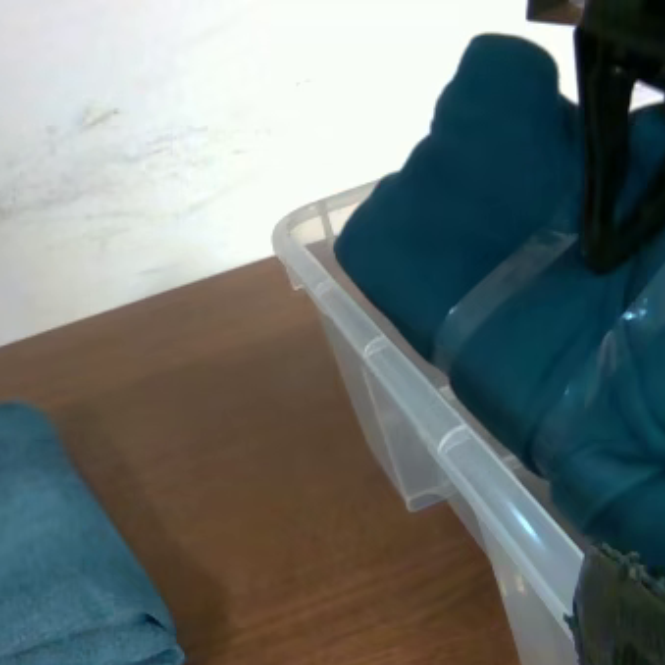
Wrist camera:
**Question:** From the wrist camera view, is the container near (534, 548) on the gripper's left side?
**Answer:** No

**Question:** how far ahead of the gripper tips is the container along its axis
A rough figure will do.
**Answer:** 3 centimeters

